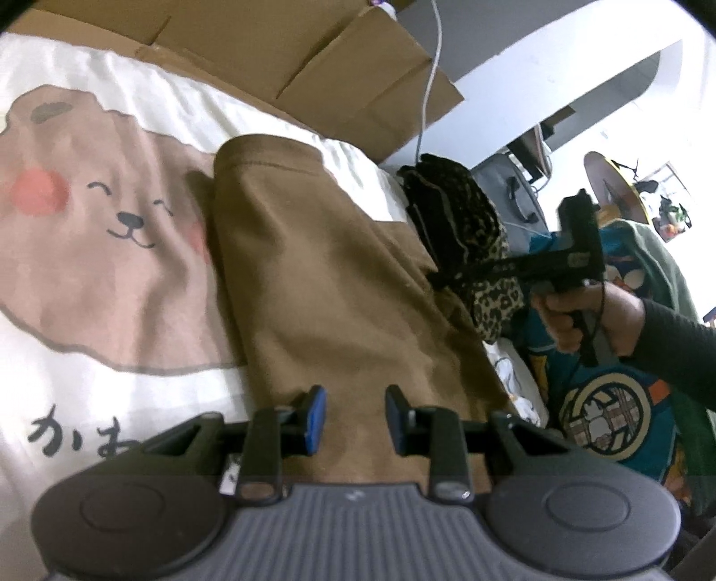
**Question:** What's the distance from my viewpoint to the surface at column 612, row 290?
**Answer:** approx. 25.8 cm

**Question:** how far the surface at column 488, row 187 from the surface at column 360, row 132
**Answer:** approx. 62.3 cm

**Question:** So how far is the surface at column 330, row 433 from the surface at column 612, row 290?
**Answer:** approx. 30.2 cm

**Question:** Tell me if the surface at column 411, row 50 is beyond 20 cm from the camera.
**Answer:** yes

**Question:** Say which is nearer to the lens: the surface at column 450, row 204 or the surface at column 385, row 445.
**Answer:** the surface at column 385, row 445

